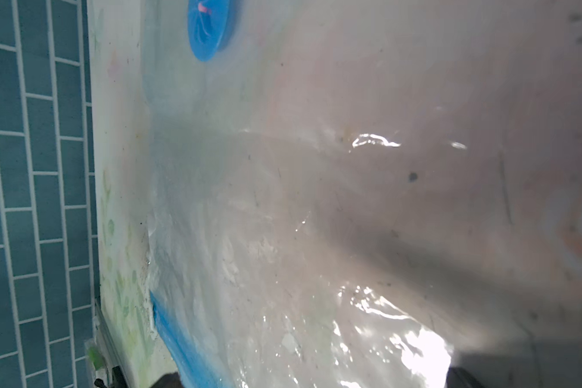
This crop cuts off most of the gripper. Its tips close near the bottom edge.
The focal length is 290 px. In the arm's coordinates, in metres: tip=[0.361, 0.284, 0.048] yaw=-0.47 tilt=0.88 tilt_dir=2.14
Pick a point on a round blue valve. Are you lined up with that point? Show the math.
Round blue valve: pixel (208, 6)
Spot straight below the gripper: (370, 346)
Error right in the image ≈ -0.124 m
Error up in the image ≈ 0.176 m
Image right, in the arm's axes = (cos(yaw), sin(yaw)) = (cos(-0.47), sin(-0.47)) = (0.892, -0.453)
Image up, in the arm's axes = (-sin(yaw), cos(yaw)) = (0.453, 0.892)
Move = error right · image right + error up · image up = -0.124 · (0.892, -0.453) + 0.176 · (0.453, 0.892) = (-0.031, 0.213) m
New position = tip + move = (0.361, 0.284) + (-0.031, 0.213) = (0.330, 0.497) m
Length of the move = √((-0.031)² + 0.213²) = 0.215 m
Lined up (within 0.02 m)? 0.215 ≥ 0.02, so no
